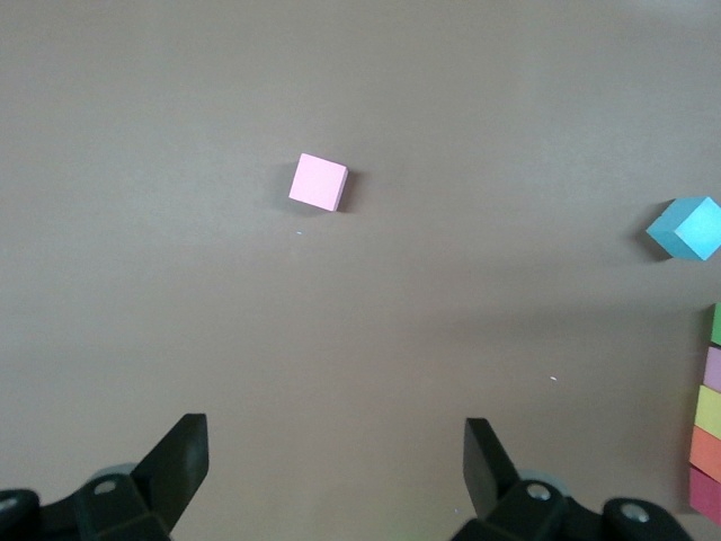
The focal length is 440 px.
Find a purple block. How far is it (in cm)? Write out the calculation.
Location: (319, 179)
Endpoints: (295, 175), (342, 189)
Size in pixels = √((342 − 295)² + (189 − 175)²) = 49 px
Actual size ≈ 6.2 cm
Depth = focal length × actual size ÷ size in pixels = 440 × 6.2 ÷ 49 = 55.7 cm
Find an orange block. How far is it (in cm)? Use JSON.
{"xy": [704, 444], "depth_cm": 64.4}
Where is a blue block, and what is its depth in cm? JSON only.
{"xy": [687, 230], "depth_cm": 56.2}
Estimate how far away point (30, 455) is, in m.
0.679
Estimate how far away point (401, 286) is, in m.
0.641
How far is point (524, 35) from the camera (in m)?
0.600
